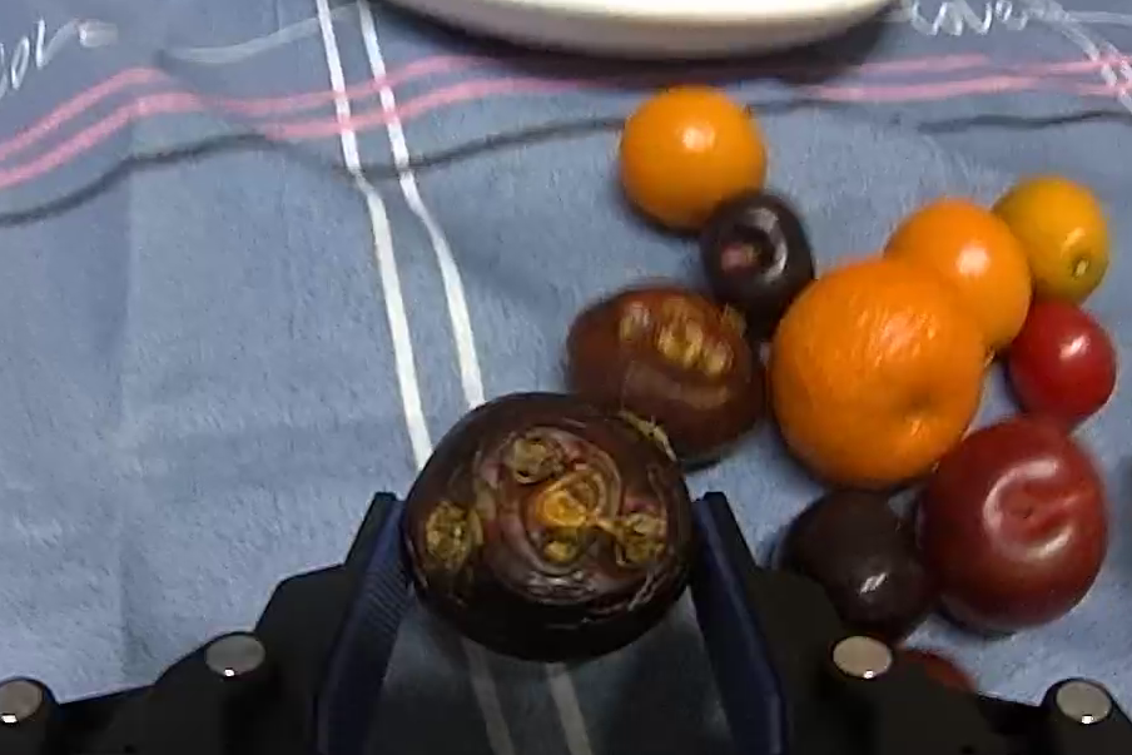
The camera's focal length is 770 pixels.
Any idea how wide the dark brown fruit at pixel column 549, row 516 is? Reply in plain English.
Best guess: 0.042 meters.
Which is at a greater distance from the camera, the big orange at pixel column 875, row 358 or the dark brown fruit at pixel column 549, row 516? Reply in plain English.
The big orange, by depth.
